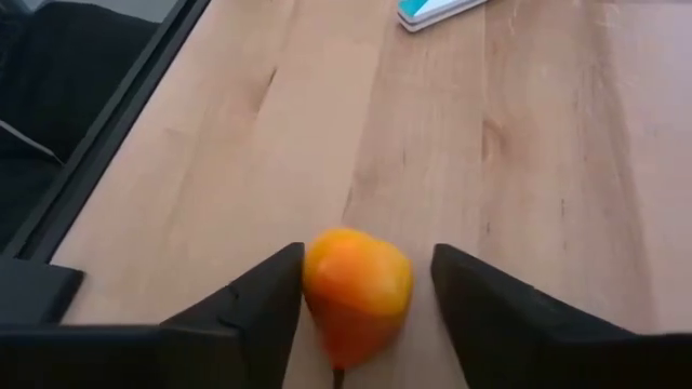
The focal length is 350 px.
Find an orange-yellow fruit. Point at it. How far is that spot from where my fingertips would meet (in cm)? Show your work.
Where the fingertips would meet: at (376, 257), depth ≈ 10.9 cm
Orange-yellow fruit: at (357, 269), depth ≈ 9.1 cm
Ahead = object depth - fingertip depth = 9.1 - 10.9 = -1.8 cm
Right of the fingertips ≈ -0.7 cm
Down from the fingertips ≈ 0.0 cm
Total distance = sqrt(ahead^2 + right^2 + down^2) = sqrt((-1.8)^2 + (-0.7)^2 + 0.0^2) = 1.9 cm
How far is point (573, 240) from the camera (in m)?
0.114
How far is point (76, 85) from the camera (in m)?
0.400
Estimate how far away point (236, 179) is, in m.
0.140
